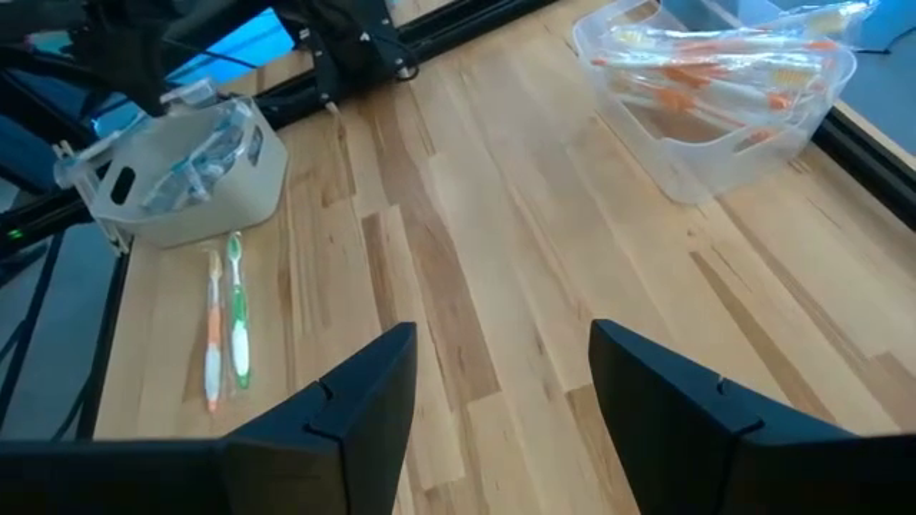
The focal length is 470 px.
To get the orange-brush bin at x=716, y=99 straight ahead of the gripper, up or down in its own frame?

Up

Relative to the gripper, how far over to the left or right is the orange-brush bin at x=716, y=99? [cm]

Right by 18 cm

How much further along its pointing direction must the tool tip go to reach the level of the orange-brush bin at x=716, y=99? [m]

~0.29 m

